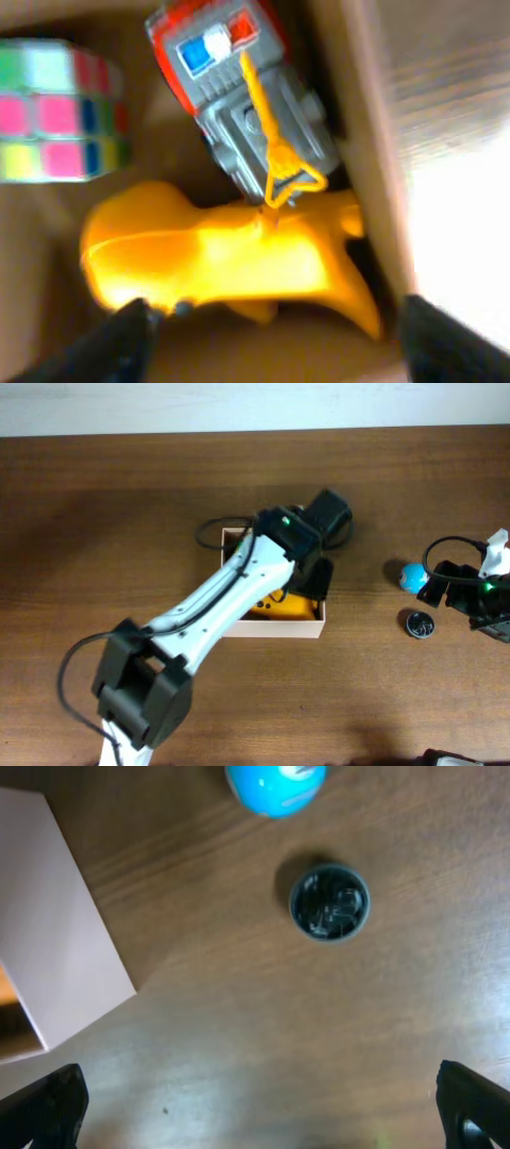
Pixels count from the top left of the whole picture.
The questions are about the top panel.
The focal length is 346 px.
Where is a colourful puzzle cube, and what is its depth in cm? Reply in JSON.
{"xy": [29, 112], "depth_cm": 14.3}
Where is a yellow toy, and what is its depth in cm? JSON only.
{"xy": [221, 260], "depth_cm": 15.7}
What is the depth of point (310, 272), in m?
0.157
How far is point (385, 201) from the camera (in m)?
0.136
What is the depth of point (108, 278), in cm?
15.8
